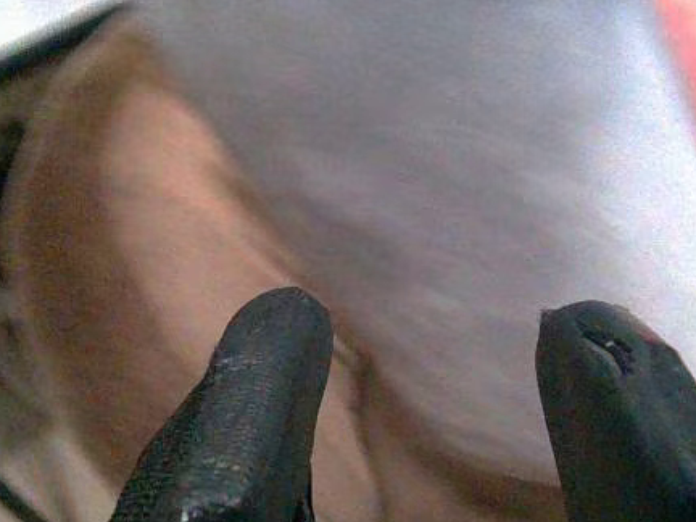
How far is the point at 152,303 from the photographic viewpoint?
1.437 feet

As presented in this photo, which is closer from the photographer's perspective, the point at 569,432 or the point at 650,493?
the point at 650,493

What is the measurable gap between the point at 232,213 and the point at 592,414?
0.489 m

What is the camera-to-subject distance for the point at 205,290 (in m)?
0.476

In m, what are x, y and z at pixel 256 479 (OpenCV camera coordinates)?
(-0.008, 0.020, 0.061)

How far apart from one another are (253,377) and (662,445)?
0.042 metres

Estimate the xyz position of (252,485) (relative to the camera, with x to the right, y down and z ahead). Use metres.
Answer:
(-0.009, 0.021, 0.061)

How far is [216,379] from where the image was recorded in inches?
2.83

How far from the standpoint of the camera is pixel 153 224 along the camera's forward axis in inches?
18.90

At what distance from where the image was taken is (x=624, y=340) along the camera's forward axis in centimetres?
7.5

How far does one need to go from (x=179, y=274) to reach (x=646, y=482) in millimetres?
431

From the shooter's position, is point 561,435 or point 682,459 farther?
point 561,435

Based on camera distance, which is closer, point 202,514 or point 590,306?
point 202,514

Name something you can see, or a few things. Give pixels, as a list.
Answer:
- grey pillow (432,163)

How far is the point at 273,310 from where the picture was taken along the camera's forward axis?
0.280 ft

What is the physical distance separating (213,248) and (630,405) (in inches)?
18.08

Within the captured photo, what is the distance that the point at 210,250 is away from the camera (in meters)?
0.506

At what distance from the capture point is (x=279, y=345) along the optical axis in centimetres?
7.7
